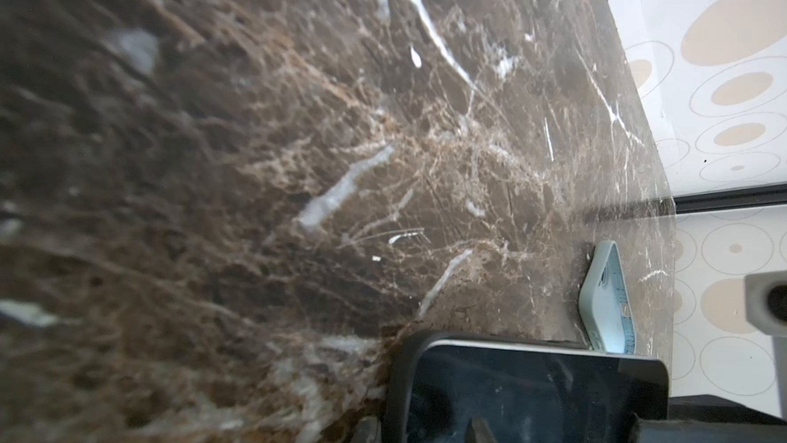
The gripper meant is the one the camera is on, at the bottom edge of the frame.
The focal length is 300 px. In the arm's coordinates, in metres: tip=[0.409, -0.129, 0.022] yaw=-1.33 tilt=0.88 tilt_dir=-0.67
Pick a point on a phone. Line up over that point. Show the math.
Phone: pixel (559, 399)
Going straight down, the gripper lands at: (413, 435)
Error right in the image ~ 0.069 m
Error up in the image ~ -0.004 m
Image right, in the arm's axes = (cos(yaw), sin(yaw)) = (cos(-1.33), sin(-1.33)) = (0.238, -0.971)
Image up, in the arm's axes = (-sin(yaw), cos(yaw)) = (0.971, 0.238)
Move = error right * image right + error up * image up = 0.069 * (0.238, -0.971) + (-0.004) * (0.971, 0.238) = (0.013, -0.068) m
Target = tip + move = (0.409, -0.129) + (0.013, -0.068) = (0.422, -0.197) m
Length of the move = sqrt(0.013**2 + (-0.068)**2) = 0.069 m
Already lined up (within 0.02 m)? 0.069 >= 0.02, so no
